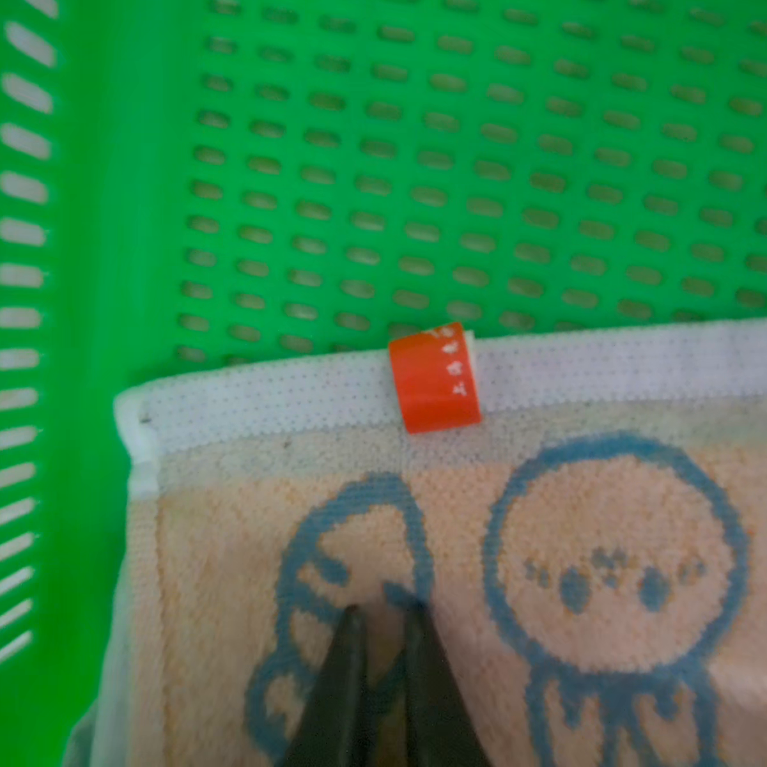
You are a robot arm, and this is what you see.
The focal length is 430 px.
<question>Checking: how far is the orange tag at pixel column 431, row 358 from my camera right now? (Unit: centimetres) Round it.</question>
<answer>9</answer>
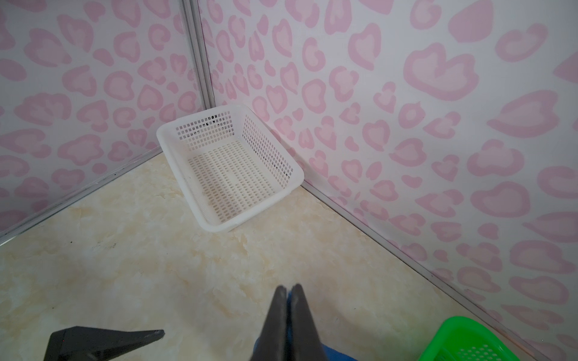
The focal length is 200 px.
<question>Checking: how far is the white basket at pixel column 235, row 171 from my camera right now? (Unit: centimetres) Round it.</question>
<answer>61</answer>
